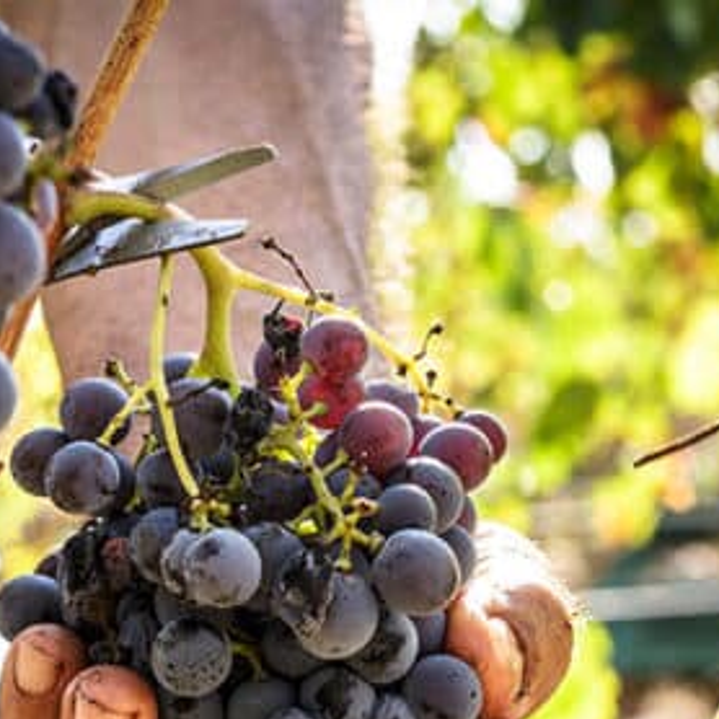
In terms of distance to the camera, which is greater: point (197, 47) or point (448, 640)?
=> point (197, 47)
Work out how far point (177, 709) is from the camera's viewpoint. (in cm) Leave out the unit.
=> 68.6
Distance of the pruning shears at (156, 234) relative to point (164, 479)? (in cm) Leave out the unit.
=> 6.2
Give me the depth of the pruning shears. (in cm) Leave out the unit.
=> 63.4
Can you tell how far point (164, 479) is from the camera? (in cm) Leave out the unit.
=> 66.6
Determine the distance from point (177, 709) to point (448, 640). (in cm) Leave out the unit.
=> 7.3
